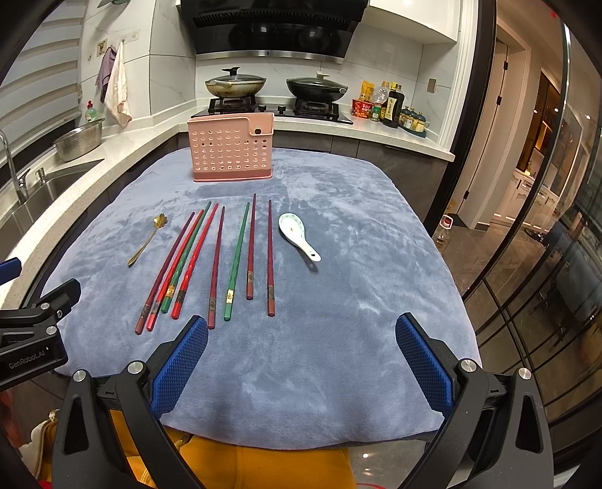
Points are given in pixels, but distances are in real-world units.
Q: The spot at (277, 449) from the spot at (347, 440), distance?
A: 6.4 cm
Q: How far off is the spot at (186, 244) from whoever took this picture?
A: 32.2 cm
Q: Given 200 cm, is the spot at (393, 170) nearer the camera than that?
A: Yep
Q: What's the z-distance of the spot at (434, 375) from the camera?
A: 6.8 cm
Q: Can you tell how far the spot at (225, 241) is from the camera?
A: 33.6 cm
